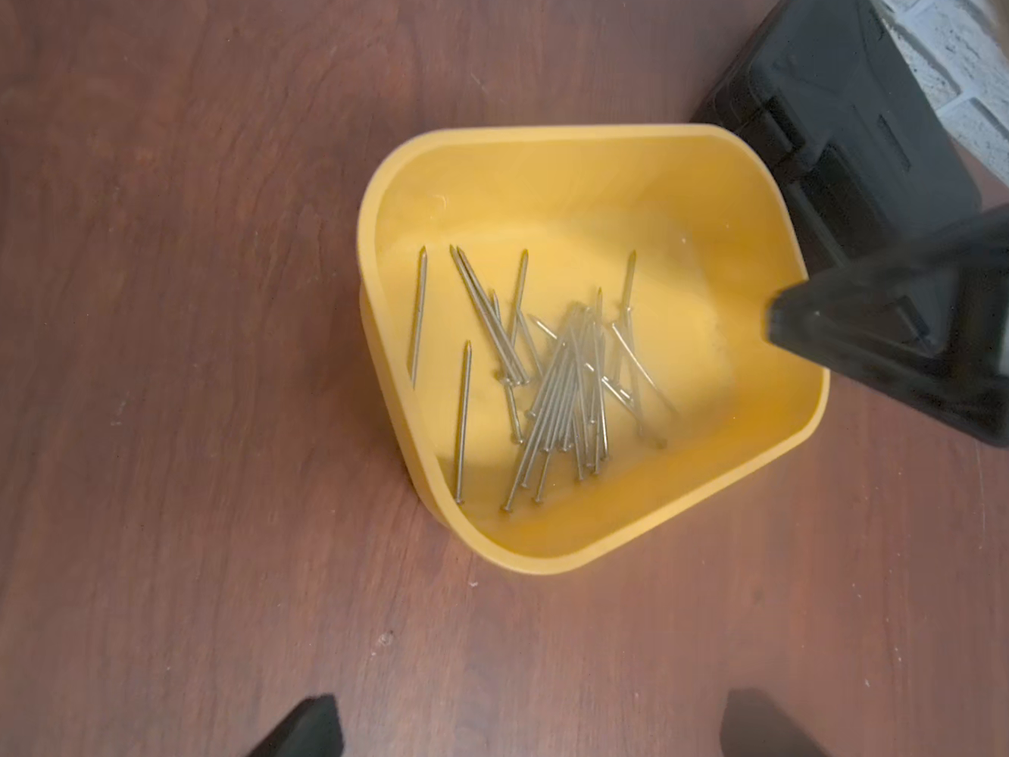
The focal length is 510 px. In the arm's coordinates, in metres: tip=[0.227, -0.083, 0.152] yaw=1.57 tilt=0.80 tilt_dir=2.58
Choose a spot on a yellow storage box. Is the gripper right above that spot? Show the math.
Yellow storage box: pixel (371, 267)
Going straight down, the gripper lands at: (372, 605)
Gap right in the image ≈ -0.020 m
Gap up in the image ≈ 0.116 m
Image right, in the arm's axes = (cos(yaw), sin(yaw)) = (cos(1.57), sin(1.57)) = (0.001, 1.000)
Image up, in the arm's axes = (-sin(yaw), cos(yaw)) = (-1.000, 0.001)
Move = gap right · image right + gap up · image up = -0.020 · (0.001, 1.000) + 0.116 · (-1.000, 0.001) = (-0.116, -0.020) m
Target = tip + move = (0.227, -0.083) + (-0.116, -0.020) = (0.111, -0.103) m
Distance to move = √((-0.116)² + (-0.020)²) = 0.118 m
Lined up (within 0.02 m)? 0.118 ≥ 0.02, so no
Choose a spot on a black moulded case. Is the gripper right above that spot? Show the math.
Black moulded case: pixel (835, 110)
Going straight down, the gripper lands at: (372, 605)
Gap right in the image ≈ 0.260 m
Gap up in the image ≈ 0.279 m
Image right, in the arm's axes = (cos(yaw), sin(yaw)) = (cos(1.57), sin(1.57)) = (0.001, 1.000)
Image up, in the arm's axes = (-sin(yaw), cos(yaw)) = (-1.000, 0.001)
Move = gap right · image right + gap up · image up = 0.260 · (0.001, 1.000) + 0.279 · (-1.000, 0.001) = (-0.279, 0.260) m
Target = tip + move = (0.227, -0.083) + (-0.279, 0.260) = (-0.052, 0.177) m
Distance to move = √((-0.279)² + 0.260²) = 0.381 m
Lined up (within 0.02 m)? 0.381 ≥ 0.02, so no
